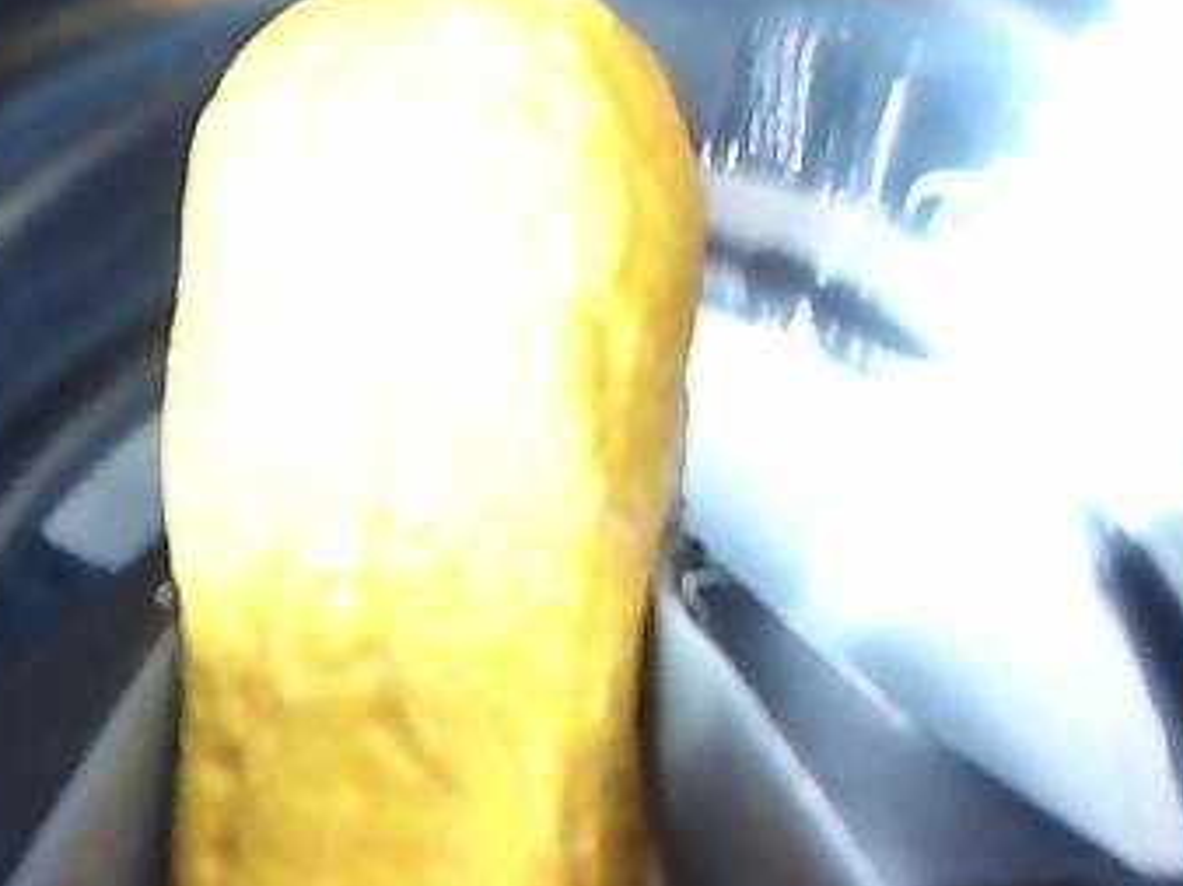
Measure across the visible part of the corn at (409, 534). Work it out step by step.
Physical span ≈ 3.3 cm
Endpoints: (167, 521), (660, 548)
Span in the image = sqrt((660 - 167)^2 + (548 - 521)^2) = 494 px
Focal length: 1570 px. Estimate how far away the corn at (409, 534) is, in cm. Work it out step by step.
Depth = focal length * physical span / span in the image = 1570 * 3.3 / 494 = 10.5 cm
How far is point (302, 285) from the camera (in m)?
0.10
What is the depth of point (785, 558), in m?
0.14
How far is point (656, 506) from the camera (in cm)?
10.7
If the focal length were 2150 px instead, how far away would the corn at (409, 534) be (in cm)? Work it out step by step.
Depth = focal length * physical span / span in the image = 2150 * 3.3 / 494 = 14.4 cm
